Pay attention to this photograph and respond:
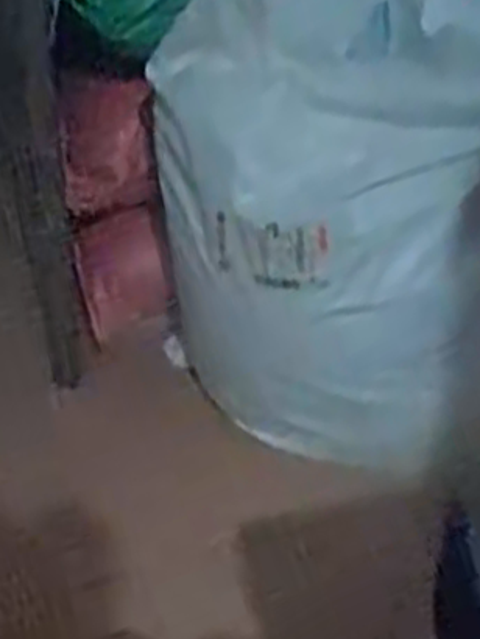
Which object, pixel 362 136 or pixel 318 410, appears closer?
pixel 362 136

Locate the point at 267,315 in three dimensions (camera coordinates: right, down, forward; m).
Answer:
(0.027, -0.004, 1.022)

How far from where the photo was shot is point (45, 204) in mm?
1172

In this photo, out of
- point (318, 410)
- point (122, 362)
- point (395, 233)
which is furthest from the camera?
point (122, 362)

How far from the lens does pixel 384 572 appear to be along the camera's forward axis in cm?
100.7

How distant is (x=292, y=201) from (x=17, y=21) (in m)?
0.325

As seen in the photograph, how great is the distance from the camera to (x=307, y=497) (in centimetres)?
108.2

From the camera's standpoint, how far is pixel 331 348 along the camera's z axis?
1035 millimetres

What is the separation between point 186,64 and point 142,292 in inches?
11.98

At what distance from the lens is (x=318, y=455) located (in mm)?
1140

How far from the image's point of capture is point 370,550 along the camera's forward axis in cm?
102.3

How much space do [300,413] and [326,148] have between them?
28.8cm

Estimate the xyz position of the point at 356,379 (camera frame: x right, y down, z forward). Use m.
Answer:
(0.120, 0.062, 1.070)

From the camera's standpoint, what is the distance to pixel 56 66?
41.52 inches

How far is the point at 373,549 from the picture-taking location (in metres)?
1.022

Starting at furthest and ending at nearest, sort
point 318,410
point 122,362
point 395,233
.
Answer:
point 122,362 → point 318,410 → point 395,233

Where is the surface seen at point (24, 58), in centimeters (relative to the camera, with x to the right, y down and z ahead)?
(-20.7, -25.0, 101.1)

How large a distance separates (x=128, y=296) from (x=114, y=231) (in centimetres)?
8.0

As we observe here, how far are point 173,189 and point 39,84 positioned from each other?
0.540 feet

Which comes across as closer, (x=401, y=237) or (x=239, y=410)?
(x=401, y=237)

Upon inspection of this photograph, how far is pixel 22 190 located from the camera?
1133 millimetres

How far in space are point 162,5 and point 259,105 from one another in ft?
0.621

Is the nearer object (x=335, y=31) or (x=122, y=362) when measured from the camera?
(x=335, y=31)
